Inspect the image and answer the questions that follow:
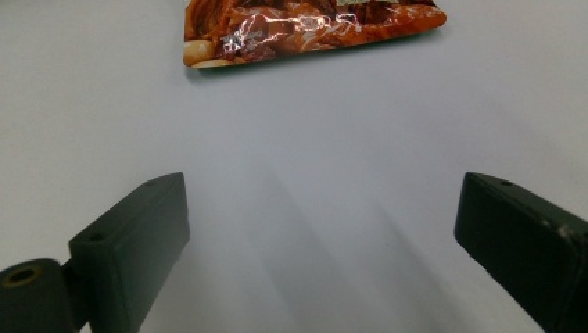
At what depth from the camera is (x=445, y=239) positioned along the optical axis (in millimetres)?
126

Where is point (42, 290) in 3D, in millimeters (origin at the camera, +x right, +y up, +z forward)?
(-42, -21, 50)

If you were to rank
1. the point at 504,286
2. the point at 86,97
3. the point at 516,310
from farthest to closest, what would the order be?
1. the point at 86,97
2. the point at 516,310
3. the point at 504,286

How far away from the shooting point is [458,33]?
18.5 cm

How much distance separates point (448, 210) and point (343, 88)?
3.29 inches

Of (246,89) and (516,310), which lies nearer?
(516,310)

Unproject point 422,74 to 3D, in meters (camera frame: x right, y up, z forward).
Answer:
(0.073, 0.052, 0.171)

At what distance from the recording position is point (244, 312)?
11.8 centimetres

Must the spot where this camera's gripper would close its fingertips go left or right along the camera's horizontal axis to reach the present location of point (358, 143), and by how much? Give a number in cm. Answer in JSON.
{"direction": "right", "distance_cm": 2.4}

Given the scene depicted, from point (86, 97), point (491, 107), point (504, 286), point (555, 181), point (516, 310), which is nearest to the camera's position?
point (504, 286)

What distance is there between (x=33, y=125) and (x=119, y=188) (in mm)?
76

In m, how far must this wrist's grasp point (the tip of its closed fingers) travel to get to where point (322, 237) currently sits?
0.030

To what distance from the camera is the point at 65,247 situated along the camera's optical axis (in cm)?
13.6

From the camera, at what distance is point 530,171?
0.139 meters

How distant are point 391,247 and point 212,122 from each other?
109 millimetres

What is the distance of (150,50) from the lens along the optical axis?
7.71 inches

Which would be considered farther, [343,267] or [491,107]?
[491,107]

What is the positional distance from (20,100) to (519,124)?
283 mm

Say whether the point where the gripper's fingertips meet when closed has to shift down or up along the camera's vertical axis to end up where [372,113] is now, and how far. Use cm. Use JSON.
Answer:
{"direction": "up", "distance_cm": 3.5}

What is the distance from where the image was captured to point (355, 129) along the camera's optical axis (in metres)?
0.155

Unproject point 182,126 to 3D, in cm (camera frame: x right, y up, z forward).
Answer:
(-6.0, 2.1, 16.4)

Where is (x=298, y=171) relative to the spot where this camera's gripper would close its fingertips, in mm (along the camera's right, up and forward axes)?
(-6, 4, 34)

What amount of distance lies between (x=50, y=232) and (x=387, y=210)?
15.6 cm

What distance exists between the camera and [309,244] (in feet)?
0.422

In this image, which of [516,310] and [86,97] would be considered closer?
[516,310]

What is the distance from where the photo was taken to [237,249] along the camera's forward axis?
130 millimetres

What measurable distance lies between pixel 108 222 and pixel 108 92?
0.146 m
